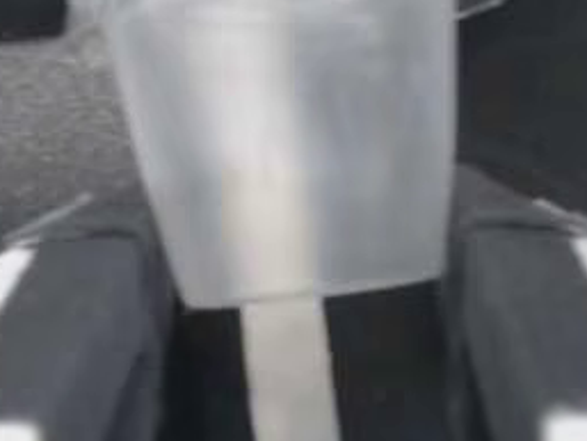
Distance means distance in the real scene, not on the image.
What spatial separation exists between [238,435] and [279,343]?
0.012 meters

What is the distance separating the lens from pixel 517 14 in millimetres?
179

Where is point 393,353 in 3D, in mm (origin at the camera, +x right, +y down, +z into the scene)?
(11, 15, 166)

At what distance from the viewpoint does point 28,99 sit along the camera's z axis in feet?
0.597

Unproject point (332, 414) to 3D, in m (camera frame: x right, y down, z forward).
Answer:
(0.004, 0.022, 0.164)

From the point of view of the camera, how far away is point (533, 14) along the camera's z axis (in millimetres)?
178

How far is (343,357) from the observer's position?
0.166 meters

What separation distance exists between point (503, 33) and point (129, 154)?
4.8 cm

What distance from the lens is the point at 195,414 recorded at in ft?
0.542

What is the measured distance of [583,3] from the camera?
0.178 meters

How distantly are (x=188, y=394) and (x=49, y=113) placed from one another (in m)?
0.041

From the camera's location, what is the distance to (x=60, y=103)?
0.181m

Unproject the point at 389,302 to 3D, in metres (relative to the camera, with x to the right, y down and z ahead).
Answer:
(0.011, 0.010, 0.168)

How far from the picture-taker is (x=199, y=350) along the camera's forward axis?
168 millimetres

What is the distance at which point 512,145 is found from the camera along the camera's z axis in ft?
0.566
